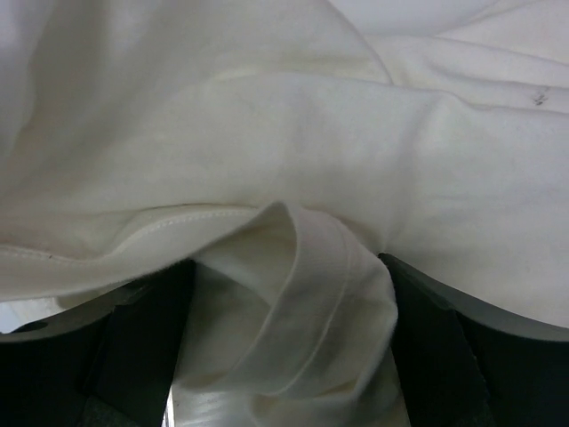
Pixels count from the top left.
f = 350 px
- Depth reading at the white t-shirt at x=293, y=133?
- 14.3 cm
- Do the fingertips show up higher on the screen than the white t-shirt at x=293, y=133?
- no
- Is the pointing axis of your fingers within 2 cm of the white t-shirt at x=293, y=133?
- no
